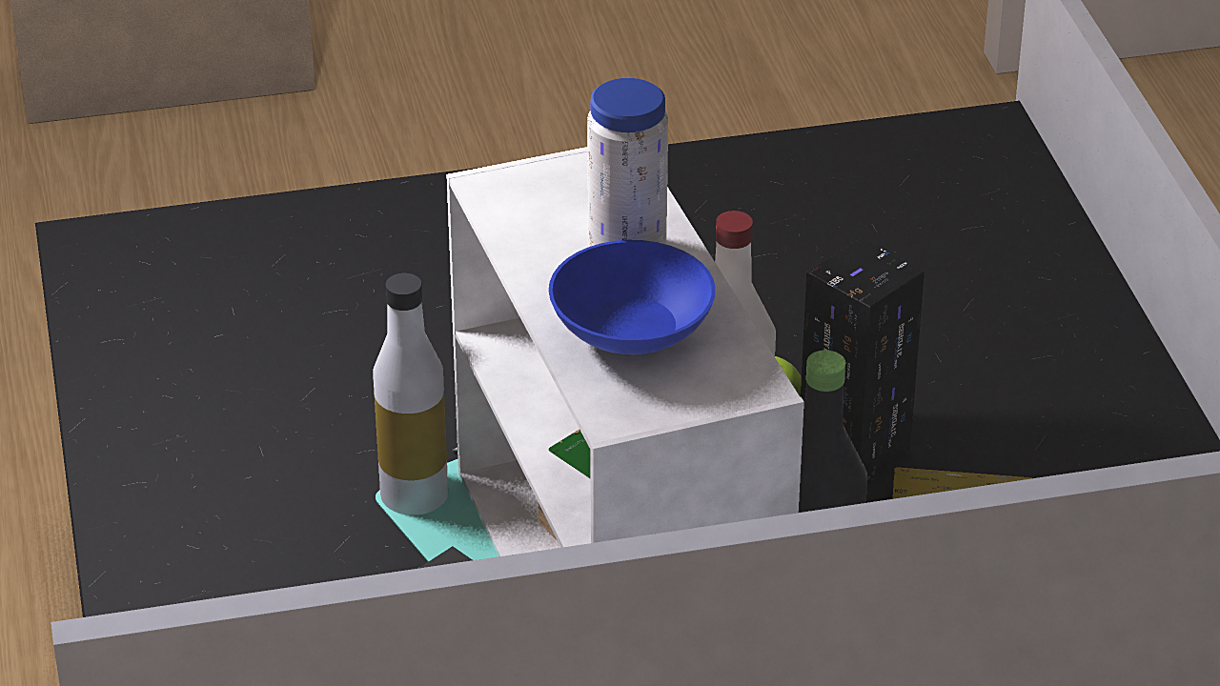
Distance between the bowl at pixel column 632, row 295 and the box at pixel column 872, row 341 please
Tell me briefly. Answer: About 1.0 feet, straight-line.
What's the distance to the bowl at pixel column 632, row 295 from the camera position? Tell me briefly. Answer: Around 7.8 feet.
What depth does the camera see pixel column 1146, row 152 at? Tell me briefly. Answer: It's 9.3 feet away.
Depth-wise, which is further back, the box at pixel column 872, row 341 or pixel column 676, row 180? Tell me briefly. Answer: Pixel column 676, row 180, by depth.
